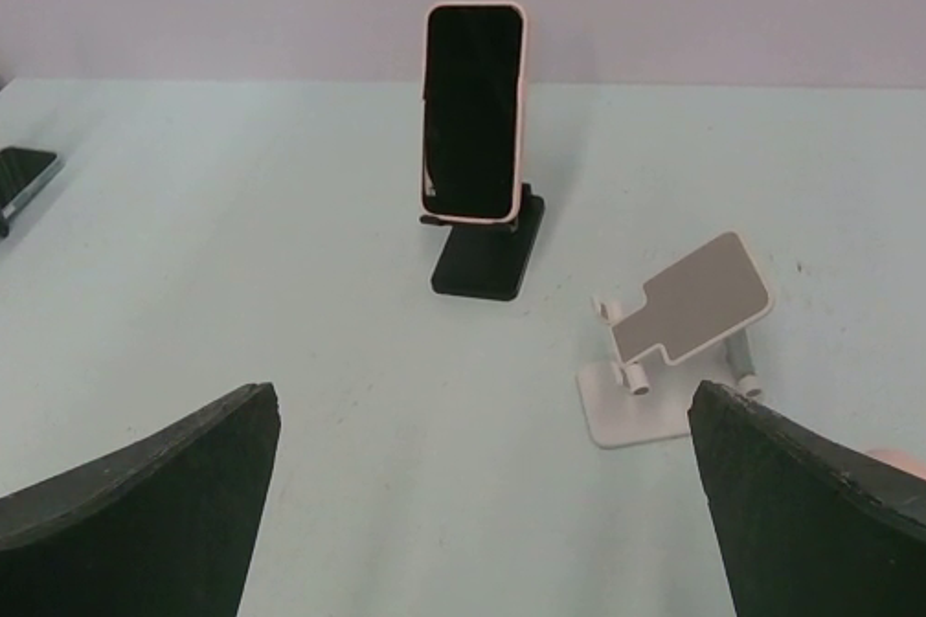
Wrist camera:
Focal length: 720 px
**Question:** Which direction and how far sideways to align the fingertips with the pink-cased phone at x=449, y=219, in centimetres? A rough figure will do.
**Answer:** 3 centimetres left

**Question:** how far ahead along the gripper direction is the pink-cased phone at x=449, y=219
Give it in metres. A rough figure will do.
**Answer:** about 0.31 metres

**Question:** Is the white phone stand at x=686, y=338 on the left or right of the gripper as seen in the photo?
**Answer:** right

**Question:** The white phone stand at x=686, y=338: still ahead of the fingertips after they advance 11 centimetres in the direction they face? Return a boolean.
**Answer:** true

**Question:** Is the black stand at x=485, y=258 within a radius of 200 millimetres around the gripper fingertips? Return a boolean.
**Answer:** false

